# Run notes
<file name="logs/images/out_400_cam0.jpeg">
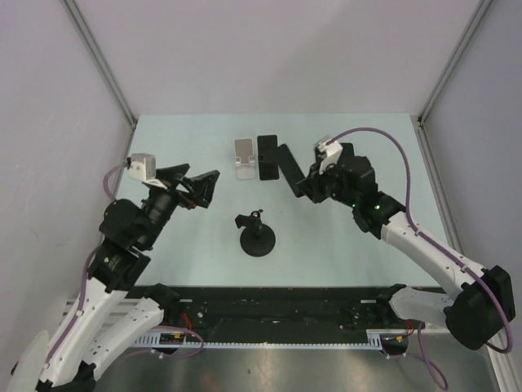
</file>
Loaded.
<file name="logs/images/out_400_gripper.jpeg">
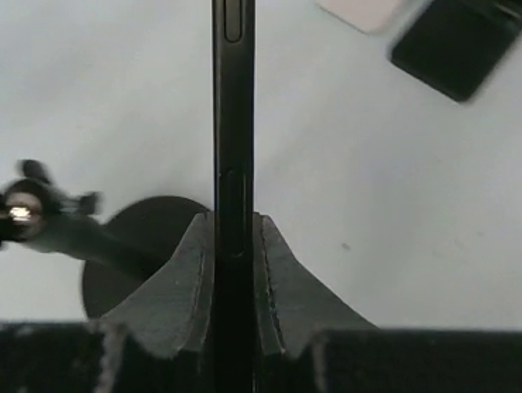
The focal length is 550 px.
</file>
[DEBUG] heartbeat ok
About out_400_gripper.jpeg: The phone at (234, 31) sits 10.1 cm from the camera.
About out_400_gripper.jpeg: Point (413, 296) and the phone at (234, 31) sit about 28.6 cm from each other.
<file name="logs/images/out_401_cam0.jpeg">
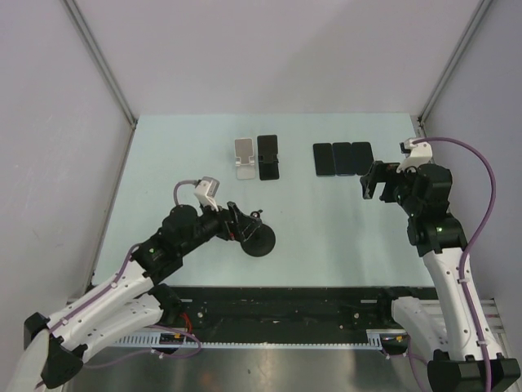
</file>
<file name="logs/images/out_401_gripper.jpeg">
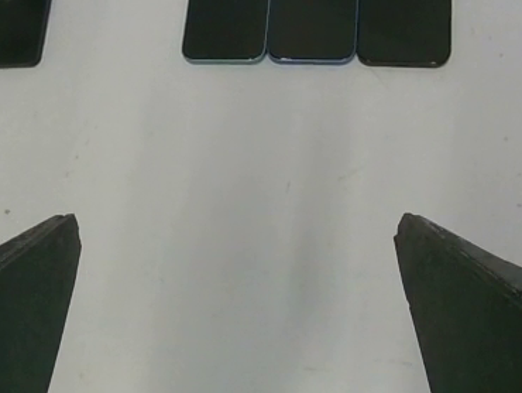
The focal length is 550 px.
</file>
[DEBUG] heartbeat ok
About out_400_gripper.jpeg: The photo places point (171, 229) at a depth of 38.8 cm.
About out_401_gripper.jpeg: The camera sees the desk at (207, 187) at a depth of 42.1 cm.
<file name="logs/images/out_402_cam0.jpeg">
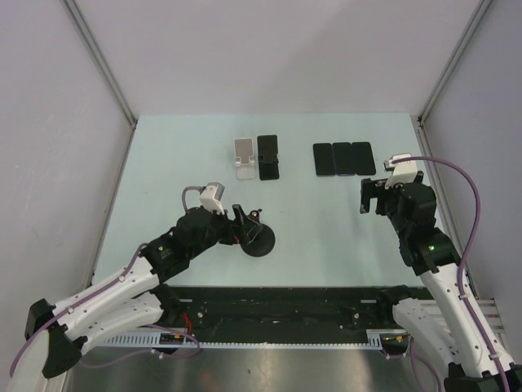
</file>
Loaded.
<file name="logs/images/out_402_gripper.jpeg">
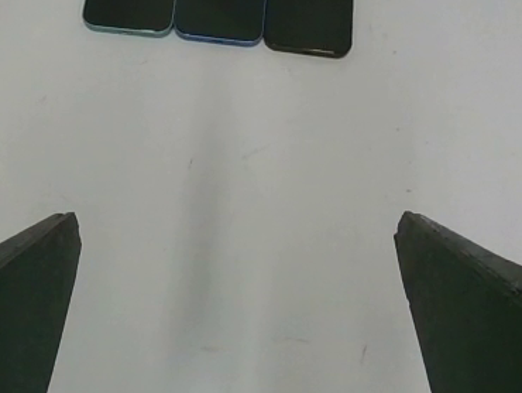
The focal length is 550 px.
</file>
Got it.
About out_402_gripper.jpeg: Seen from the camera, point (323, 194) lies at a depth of 40.2 cm.
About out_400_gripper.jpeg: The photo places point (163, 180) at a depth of 40.6 cm.
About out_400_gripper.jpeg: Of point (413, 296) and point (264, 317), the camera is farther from point (413, 296).
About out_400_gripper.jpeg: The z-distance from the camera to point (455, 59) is 38.7 cm.
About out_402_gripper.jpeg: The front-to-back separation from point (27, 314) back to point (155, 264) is 25.9 cm.
